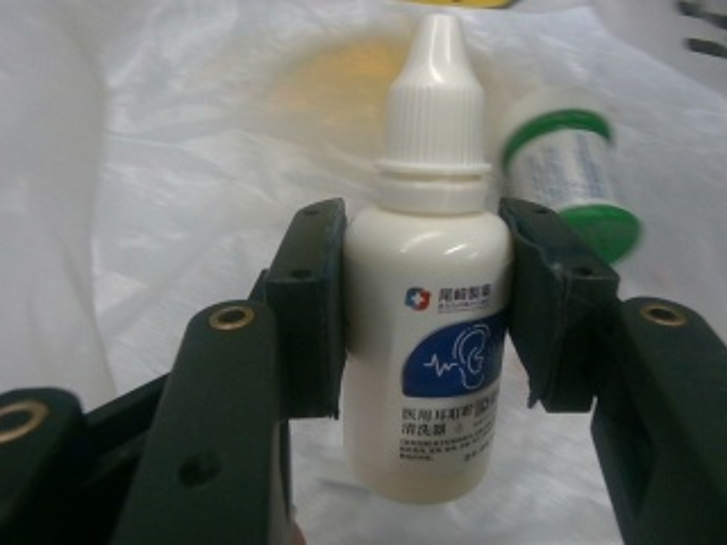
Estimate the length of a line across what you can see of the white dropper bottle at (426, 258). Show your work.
True size ≈ 3.2 cm
Edges: (344, 258), (510, 258)
Apparent size = 510 − 344 = 166 px
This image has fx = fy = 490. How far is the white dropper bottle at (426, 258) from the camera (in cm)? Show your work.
Distance from the camera = focal length × true size / apparent size = 490 × 3.2 / 166 = 9.4 cm
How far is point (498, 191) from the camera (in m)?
0.181
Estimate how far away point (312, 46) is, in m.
0.211
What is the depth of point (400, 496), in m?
0.103
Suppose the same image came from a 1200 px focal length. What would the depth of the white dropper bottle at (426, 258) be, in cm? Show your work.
Distance from the camera = focal length × true size / apparent size = 1200 × 3.2 / 166 = 23.1 cm
